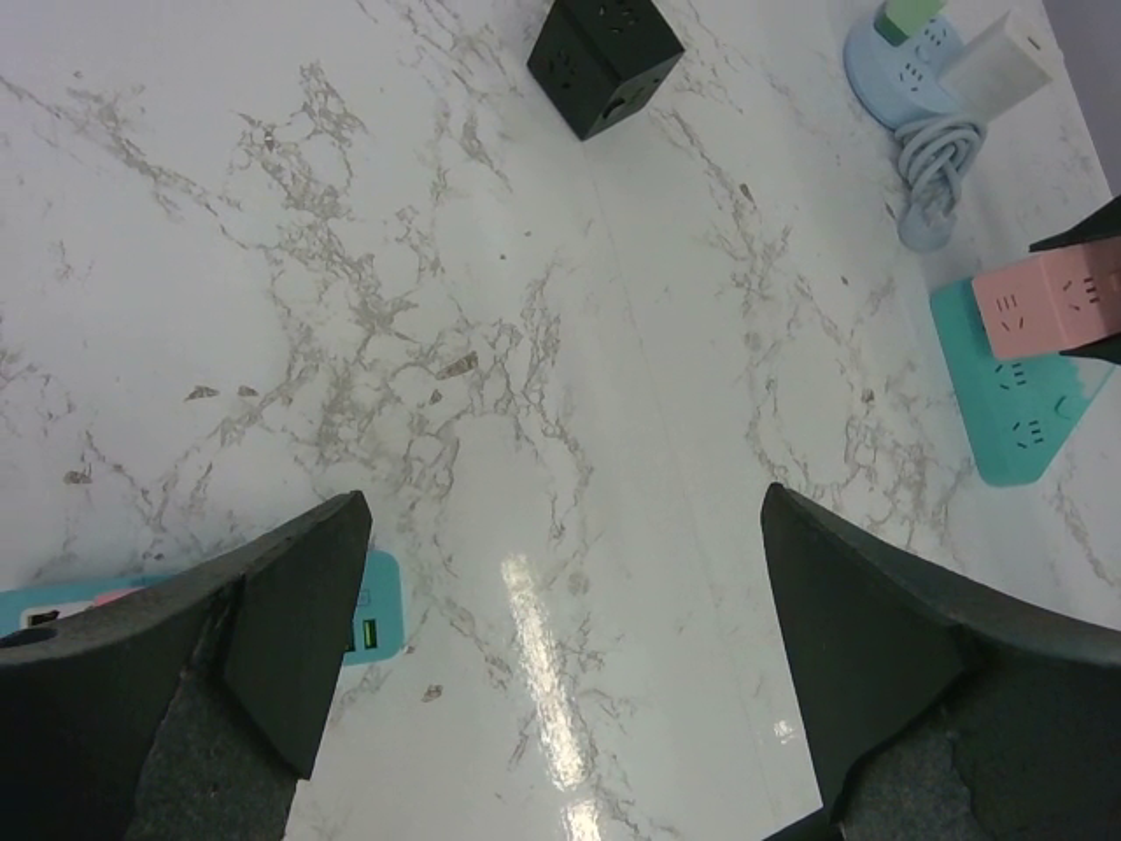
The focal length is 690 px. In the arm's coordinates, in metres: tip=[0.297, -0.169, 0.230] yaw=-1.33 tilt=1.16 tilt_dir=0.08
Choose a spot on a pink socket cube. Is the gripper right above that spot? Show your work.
Pink socket cube: at (1053, 302)
Spot straight below the gripper: (424, 561)
Gap right in the image ~ 0.343 m
Gap up in the image ~ 0.147 m
Image right, in the arm's axes = (cos(yaw), sin(yaw)) = (cos(-1.33), sin(-1.33)) = (0.238, -0.971)
Image up, in the arm's axes = (-sin(yaw), cos(yaw)) = (0.971, 0.238)
Move = gap right * image right + gap up * image up = 0.343 * (0.238, -0.971) + 0.147 * (0.971, 0.238) = (0.224, -0.298) m
New position = tip + move = (0.297, -0.169) + (0.224, -0.298) = (0.521, -0.467) m
Length of the move = sqrt(0.224**2 + (-0.298)**2) = 0.373 m
Lined up (within 0.02 m)? 0.373 >= 0.02, so no
